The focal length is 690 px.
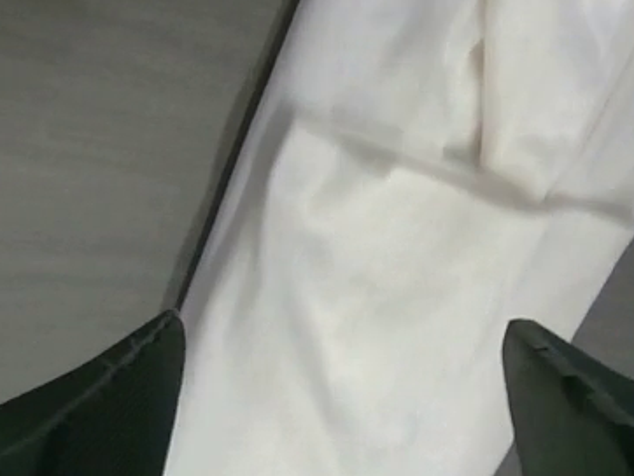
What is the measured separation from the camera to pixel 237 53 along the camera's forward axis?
22.8 cm

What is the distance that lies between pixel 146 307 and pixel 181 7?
0.111m

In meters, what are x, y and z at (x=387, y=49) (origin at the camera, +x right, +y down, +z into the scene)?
(0.026, -0.069, 0.251)

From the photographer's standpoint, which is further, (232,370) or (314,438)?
(314,438)

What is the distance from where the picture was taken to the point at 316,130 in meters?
0.256

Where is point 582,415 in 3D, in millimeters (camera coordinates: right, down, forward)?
(38, 26, 97)

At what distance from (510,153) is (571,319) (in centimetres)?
14.4

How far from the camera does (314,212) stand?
271 millimetres

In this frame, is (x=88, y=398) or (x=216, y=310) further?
(x=216, y=310)

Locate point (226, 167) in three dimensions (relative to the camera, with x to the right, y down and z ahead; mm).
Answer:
(-32, -25, 248)

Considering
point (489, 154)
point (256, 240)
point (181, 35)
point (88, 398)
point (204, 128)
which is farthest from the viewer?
point (489, 154)

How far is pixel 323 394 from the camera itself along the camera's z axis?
0.304 metres

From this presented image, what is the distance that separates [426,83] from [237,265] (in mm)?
102

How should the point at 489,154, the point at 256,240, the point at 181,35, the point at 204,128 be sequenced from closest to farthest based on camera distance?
1. the point at 181,35
2. the point at 204,128
3. the point at 256,240
4. the point at 489,154

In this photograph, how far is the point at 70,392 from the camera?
0.321 ft

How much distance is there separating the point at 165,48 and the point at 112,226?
2.50 inches

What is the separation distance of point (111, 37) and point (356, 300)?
0.474 feet

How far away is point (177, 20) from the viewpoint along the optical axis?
0.213 m

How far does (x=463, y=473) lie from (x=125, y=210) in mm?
268

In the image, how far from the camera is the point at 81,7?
0.199 metres

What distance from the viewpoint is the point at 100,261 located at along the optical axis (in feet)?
0.799

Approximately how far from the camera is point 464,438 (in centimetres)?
38.0
